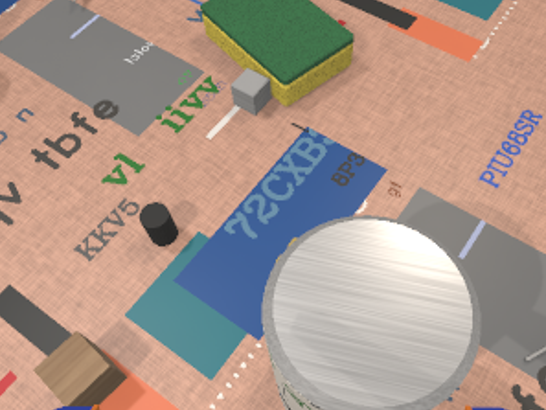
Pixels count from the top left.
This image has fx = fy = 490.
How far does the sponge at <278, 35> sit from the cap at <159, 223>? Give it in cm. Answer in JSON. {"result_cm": 15.9}
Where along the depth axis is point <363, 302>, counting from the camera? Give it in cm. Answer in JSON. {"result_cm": 16.2}
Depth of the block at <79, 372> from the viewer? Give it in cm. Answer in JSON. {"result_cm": 23.7}
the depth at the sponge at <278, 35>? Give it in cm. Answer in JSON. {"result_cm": 35.3}
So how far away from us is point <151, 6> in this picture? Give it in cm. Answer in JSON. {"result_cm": 41.7}
